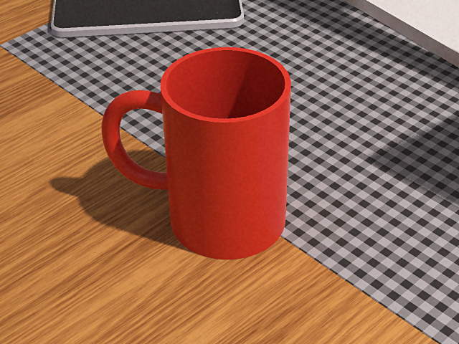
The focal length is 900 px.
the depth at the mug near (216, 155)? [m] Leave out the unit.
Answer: 0.443
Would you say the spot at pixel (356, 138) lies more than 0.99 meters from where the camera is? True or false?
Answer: false
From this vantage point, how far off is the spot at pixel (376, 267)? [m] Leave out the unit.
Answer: 0.485
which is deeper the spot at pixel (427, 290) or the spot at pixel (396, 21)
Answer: spot at pixel (396, 21)
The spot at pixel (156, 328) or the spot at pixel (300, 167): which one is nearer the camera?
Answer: spot at pixel (156, 328)
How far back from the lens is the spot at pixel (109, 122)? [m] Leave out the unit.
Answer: 0.480
